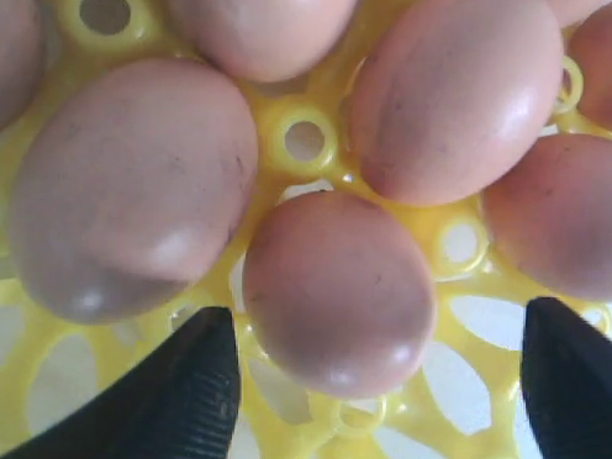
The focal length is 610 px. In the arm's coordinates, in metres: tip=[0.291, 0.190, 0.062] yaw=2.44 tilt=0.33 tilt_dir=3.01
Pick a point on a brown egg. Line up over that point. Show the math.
Brown egg: pixel (338, 283)
Where the gripper would land: (375, 344)
Error right in the picture ≈ -0.007 m
Error up in the picture ≈ 0.013 m
Picture right, in the arm's axes = (cos(yaw), sin(yaw)) = (cos(2.44), sin(2.44)) = (-0.764, 0.645)
Picture up, in the arm's axes = (-sin(yaw), cos(yaw)) = (-0.645, -0.764)
Move = error right × picture right + error up × picture up = -0.007 × (-0.764, 0.645) + 0.013 × (-0.645, -0.764) = (-0.003, -0.014) m
Goal = tip + move = (0.291, 0.190) + (-0.003, -0.014) = (0.288, 0.176) m
Length of the move = √((-0.003)² + (-0.014)²) = 0.014 m
Lined up already (within 0.02 m)? 0.014 < 0.02, so yes
